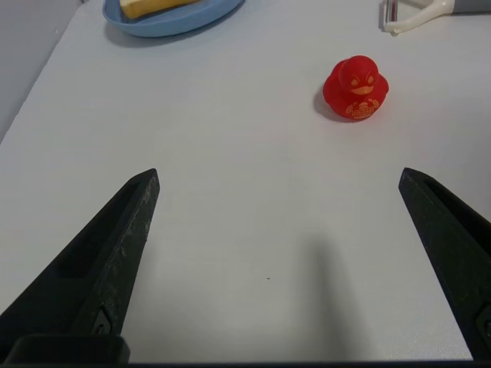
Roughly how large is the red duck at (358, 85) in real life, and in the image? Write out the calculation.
True span ≈ 3.8 cm
Opposite edges: (332, 108), (377, 69)
Span in pixels = √((377 − 332)² + (108 − 69)²) = 60 px
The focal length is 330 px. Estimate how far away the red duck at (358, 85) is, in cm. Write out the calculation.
Depth = focal length × true span ÷ span in pixels = 330 × 3.8 ÷ 60 = 20.9 cm
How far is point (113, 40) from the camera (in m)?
0.414
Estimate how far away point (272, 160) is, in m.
0.233
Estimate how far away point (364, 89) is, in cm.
21.9
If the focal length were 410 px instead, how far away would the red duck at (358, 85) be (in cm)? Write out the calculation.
Depth = focal length × true span ÷ span in pixels = 410 × 3.8 ÷ 60 = 26.0 cm
